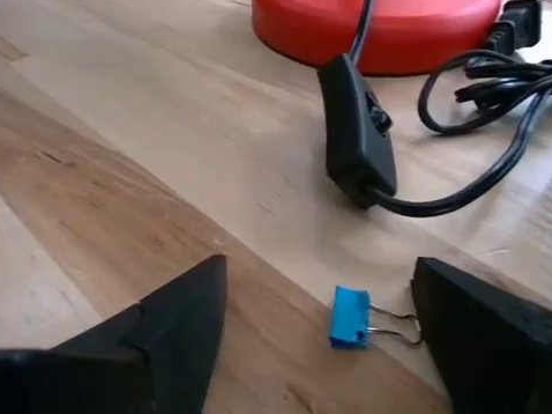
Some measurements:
- From the wrist cam's point of view, where is the blue binder clip at (351,329) relative to the gripper's aim, horizontally and vertically? Use centimeters.
- Right by 0.6 centimetres, down by 0.9 centimetres.
